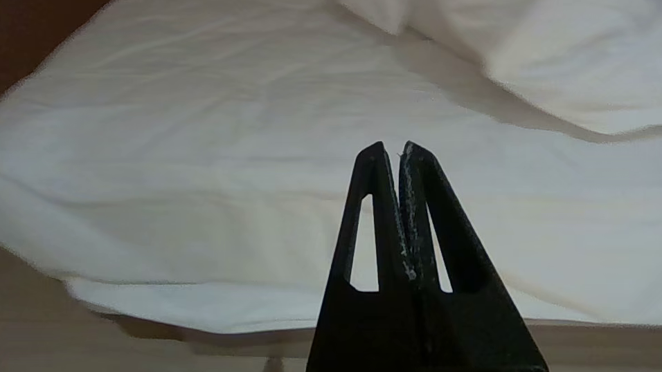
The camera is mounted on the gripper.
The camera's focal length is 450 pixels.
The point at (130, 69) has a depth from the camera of 63.4 cm.
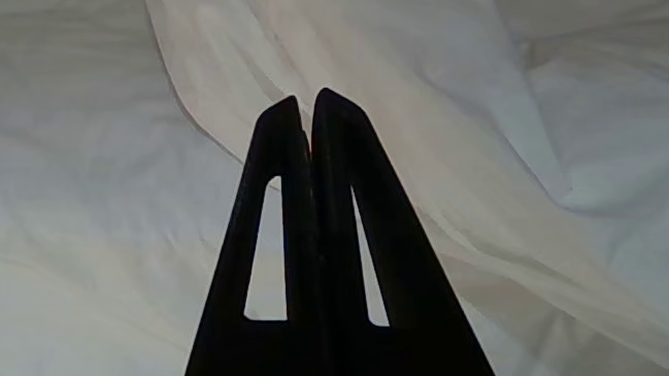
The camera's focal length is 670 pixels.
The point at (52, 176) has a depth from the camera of 42.5 cm.
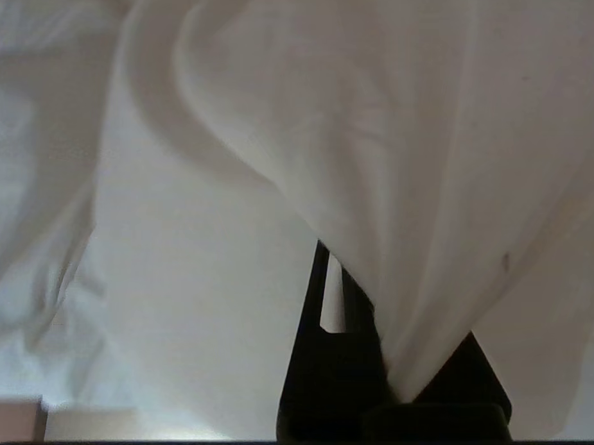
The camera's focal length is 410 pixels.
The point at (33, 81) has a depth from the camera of 61.6 cm.
